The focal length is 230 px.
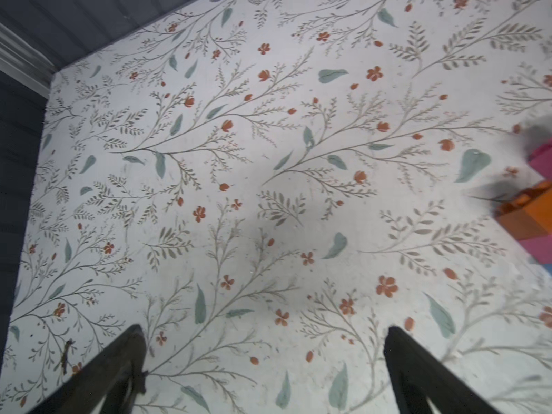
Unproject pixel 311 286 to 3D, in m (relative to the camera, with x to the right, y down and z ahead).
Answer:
(0.032, 0.067, 0.209)

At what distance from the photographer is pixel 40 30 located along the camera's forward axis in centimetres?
38.1

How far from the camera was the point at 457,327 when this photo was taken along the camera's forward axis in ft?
0.574

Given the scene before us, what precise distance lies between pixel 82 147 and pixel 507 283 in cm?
51.2

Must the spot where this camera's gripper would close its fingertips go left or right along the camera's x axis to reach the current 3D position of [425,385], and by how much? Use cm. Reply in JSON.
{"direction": "right", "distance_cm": 4.8}

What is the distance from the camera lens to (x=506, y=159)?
195mm

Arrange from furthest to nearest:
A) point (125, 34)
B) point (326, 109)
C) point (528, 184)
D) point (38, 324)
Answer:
point (125, 34) → point (38, 324) → point (326, 109) → point (528, 184)

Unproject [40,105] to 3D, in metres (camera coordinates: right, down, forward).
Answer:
(-0.433, -0.175, 0.418)

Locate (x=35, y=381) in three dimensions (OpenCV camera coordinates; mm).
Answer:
(-277, 188, 260)

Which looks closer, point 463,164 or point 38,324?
point 463,164

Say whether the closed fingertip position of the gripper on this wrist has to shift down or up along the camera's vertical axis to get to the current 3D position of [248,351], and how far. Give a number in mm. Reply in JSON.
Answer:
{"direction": "down", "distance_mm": 72}

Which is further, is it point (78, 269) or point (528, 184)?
point (78, 269)

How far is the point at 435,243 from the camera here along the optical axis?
193 mm

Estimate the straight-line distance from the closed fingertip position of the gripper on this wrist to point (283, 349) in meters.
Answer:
0.125

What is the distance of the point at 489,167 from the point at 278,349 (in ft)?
0.752

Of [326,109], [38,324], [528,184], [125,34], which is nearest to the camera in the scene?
[528,184]

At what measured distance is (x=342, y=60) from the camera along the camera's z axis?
26.3 cm

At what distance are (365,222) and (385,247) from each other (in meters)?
0.026

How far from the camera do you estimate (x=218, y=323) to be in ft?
0.730

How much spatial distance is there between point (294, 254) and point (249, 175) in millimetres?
94

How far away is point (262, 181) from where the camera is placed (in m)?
0.249

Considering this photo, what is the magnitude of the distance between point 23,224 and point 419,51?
0.574 meters

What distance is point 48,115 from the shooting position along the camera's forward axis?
1.279 feet

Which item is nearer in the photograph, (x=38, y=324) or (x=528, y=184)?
(x=528, y=184)

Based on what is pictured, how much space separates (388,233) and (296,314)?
105 millimetres

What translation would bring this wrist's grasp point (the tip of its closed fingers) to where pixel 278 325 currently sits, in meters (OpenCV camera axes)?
(0.004, 0.049, 0.113)

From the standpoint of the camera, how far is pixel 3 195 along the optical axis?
0.339 metres
